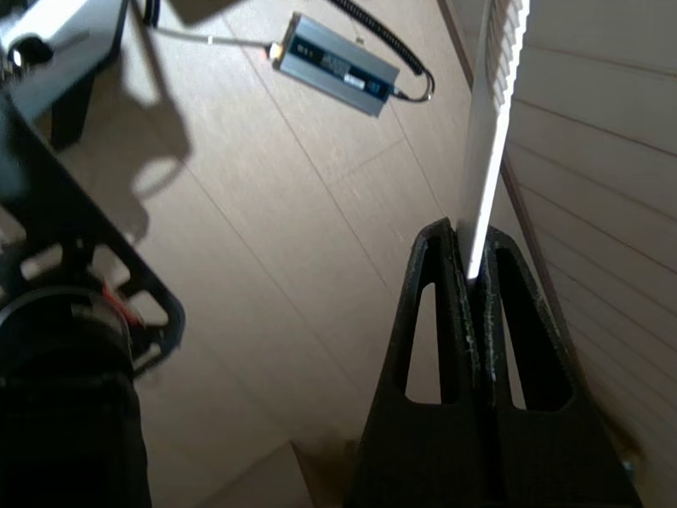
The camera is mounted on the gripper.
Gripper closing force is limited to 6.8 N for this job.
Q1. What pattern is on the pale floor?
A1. Thin dark straight seam lines

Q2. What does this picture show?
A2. It shows a black gripper pinching a thin white or silver piece above a light floor, with a small cabled box lying in the background.

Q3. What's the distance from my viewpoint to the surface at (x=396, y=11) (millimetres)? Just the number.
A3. 1059

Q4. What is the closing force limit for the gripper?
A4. The closing force limit is 6.8 N.

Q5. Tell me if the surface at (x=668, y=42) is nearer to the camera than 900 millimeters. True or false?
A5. true

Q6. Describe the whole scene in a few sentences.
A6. A black gripper with cut-out fingers holds a thin, pale, flat item with a ridged edge. Below it is a light floor with dark seams, where a grey-blue box with cables attached is lying. Dark mechanical parts are on the left, and a pale surface with lines runs along the right.

